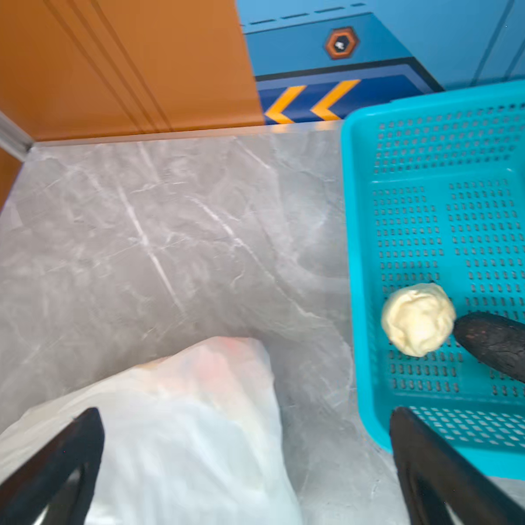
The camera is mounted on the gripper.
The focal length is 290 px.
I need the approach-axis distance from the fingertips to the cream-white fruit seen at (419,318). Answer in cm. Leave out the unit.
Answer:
18.6
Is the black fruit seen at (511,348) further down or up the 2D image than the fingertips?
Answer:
up
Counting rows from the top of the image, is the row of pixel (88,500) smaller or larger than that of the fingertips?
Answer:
larger
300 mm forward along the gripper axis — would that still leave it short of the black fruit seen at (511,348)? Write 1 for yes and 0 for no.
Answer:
0
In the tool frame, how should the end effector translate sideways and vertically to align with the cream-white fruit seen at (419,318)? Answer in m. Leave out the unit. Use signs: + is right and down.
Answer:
[0.176, 0.100]
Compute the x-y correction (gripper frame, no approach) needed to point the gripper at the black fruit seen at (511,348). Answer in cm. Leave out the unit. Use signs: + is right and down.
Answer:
[25.8, 11.5]
